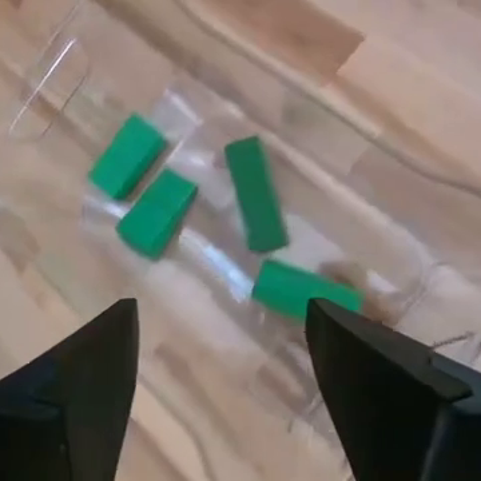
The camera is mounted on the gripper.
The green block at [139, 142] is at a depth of 13 inches.
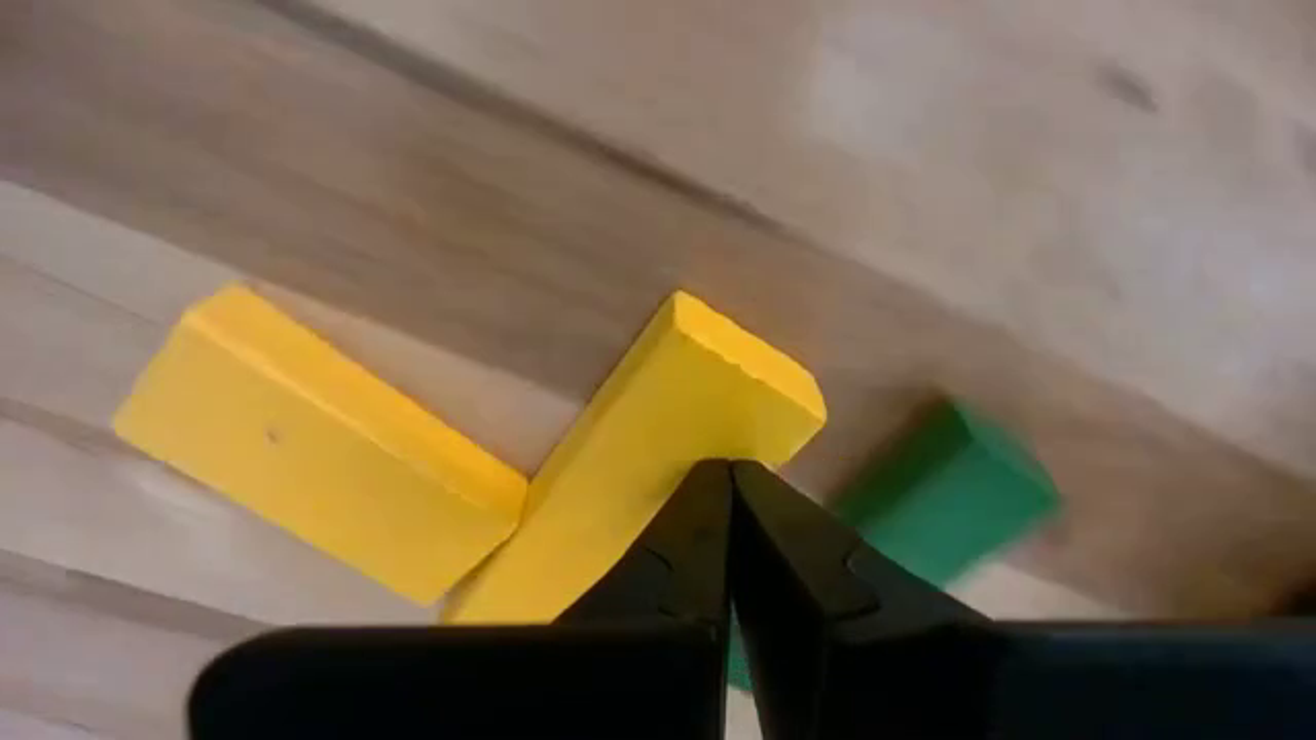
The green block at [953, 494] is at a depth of 4 inches.
